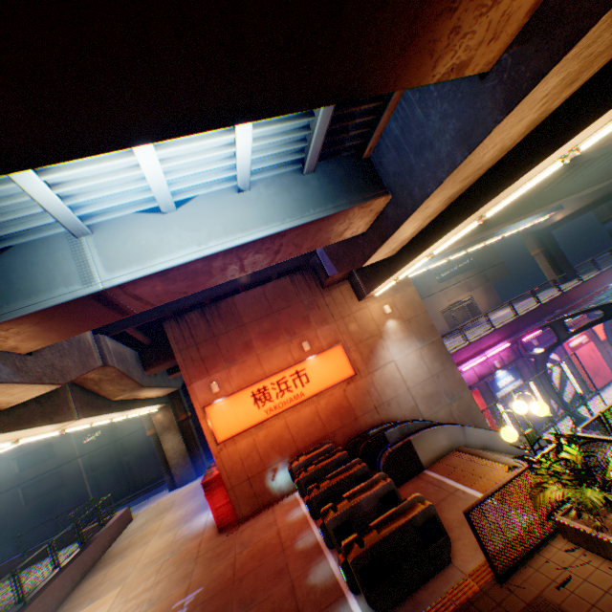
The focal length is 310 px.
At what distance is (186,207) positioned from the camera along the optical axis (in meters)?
6.98

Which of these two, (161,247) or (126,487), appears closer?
(161,247)

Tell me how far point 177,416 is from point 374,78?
87.1ft

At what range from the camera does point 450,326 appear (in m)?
47.2

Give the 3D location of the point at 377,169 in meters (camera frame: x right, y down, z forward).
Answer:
(1.92, -3.67, 8.24)

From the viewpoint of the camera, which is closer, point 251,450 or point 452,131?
point 452,131

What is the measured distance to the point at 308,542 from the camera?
8688 mm

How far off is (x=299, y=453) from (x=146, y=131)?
1252cm

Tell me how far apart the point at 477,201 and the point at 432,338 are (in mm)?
9639

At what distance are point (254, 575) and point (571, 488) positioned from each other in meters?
7.94

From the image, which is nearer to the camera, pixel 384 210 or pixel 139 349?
pixel 384 210

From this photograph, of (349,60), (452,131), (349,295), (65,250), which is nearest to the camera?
(349,60)

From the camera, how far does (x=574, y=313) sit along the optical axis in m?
16.7

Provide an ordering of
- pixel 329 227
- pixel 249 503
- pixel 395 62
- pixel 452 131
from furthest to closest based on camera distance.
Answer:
pixel 249 503 > pixel 329 227 > pixel 452 131 > pixel 395 62

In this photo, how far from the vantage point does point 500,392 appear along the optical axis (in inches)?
803

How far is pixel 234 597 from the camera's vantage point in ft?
25.7

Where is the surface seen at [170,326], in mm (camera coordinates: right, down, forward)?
(-5990, 910, 13547)

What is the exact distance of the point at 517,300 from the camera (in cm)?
4338

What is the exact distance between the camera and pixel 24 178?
15.1 ft

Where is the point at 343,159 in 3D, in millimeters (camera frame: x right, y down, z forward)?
(1010, -3924, 8180)

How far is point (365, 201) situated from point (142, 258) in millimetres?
5522

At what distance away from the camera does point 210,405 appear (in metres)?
12.9

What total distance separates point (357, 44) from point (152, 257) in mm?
5288
